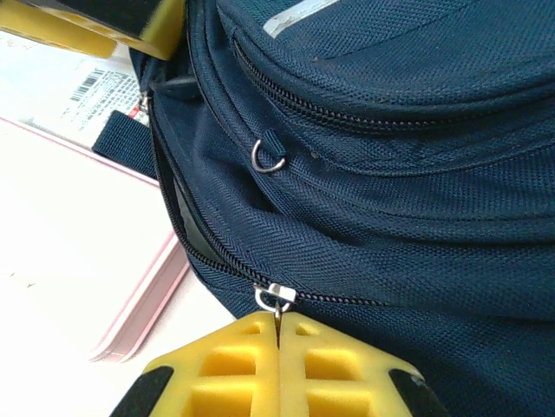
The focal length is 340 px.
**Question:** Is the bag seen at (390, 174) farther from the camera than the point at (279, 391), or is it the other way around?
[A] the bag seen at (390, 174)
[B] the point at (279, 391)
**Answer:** A

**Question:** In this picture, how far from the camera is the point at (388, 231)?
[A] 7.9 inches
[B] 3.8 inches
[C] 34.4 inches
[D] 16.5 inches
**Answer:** B

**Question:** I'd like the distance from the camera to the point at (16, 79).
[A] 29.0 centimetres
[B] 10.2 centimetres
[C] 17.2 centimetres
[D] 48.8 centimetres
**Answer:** A

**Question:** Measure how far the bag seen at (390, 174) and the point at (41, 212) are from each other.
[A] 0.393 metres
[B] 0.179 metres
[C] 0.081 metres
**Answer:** B

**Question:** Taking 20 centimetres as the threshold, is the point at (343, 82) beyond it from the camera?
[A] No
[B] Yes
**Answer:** A

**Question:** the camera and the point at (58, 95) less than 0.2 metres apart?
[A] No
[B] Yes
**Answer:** A

